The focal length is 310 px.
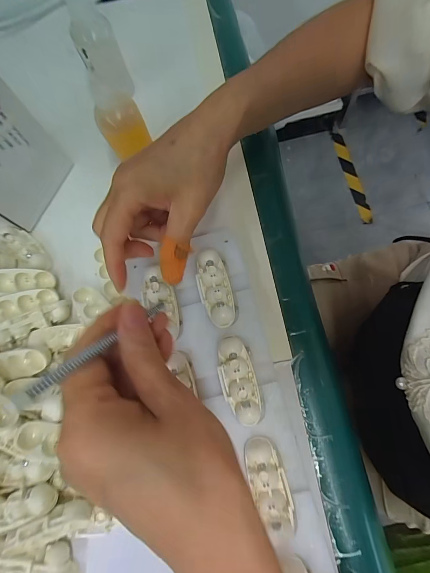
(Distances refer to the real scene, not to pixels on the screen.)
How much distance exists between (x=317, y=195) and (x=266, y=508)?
3.622ft

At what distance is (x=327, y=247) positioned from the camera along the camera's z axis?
3.716 feet

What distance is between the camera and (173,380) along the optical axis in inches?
5.74

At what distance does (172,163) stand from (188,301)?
10.9cm

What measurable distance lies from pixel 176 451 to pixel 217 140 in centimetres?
18.0

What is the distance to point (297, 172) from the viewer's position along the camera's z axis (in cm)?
112.4

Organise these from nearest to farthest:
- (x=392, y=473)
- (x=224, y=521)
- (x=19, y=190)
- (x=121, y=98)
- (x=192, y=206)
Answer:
1. (x=224, y=521)
2. (x=192, y=206)
3. (x=121, y=98)
4. (x=19, y=190)
5. (x=392, y=473)

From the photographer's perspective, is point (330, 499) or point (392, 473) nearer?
point (330, 499)

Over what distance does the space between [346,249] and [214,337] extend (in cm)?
104.3

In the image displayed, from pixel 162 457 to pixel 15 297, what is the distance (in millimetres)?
211

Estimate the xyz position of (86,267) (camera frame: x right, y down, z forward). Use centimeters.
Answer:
(-13.5, -2.0, 32.1)

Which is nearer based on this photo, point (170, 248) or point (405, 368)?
point (170, 248)

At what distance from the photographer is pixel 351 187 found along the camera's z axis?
1.175 metres

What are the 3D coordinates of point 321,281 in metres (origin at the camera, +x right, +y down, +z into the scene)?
(0.147, -0.007, 0.421)

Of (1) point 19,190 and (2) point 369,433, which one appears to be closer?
(1) point 19,190

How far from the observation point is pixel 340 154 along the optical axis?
1.196m

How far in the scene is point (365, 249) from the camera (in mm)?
1152

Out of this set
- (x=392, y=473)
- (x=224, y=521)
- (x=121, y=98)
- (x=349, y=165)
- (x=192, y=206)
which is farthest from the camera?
(x=349, y=165)

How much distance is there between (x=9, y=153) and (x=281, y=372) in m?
0.287

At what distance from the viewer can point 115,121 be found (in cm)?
24.9

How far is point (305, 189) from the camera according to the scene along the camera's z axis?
111.8cm

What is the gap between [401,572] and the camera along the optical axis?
386mm

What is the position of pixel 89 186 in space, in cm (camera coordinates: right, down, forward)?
(-13.5, -10.7, 33.0)
